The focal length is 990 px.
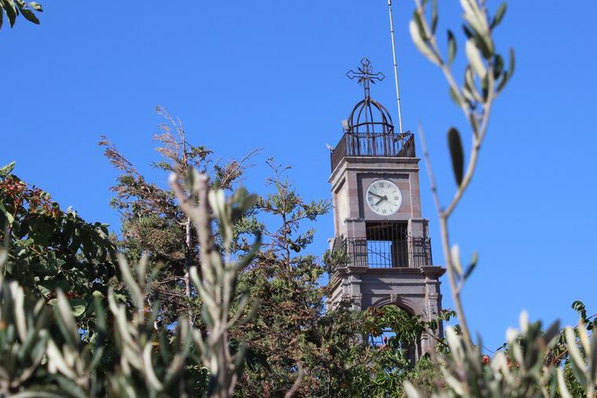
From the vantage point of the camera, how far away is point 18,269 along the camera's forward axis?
15.8ft

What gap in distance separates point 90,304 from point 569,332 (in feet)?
12.8

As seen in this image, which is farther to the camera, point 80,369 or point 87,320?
point 87,320

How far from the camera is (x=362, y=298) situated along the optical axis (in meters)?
33.1

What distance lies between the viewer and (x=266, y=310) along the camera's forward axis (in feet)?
57.2

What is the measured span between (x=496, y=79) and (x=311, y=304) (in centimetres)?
1461

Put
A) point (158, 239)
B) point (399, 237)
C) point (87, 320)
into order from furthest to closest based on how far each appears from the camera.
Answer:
1. point (399, 237)
2. point (158, 239)
3. point (87, 320)

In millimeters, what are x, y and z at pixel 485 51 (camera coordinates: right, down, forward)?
(508, -401, 2683)

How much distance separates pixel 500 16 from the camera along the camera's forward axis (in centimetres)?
268

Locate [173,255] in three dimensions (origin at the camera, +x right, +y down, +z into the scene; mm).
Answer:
(-3013, 1356, 24073)

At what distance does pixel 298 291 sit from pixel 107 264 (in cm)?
925

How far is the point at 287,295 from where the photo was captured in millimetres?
16987

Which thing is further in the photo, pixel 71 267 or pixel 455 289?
pixel 71 267

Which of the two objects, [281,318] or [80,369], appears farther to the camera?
[281,318]

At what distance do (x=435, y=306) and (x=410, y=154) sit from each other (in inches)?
219

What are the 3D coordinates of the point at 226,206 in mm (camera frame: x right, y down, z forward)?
(-205, 21, 2853)

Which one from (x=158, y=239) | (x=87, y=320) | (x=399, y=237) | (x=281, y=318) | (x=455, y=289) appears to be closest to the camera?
(x=455, y=289)

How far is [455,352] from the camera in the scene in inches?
107

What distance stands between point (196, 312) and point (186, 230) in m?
1.95

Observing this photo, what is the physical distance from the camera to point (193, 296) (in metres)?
17.1

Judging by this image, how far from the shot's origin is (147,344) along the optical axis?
2649 mm

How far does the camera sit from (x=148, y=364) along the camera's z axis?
2.56m

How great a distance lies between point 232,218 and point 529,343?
35.6 inches
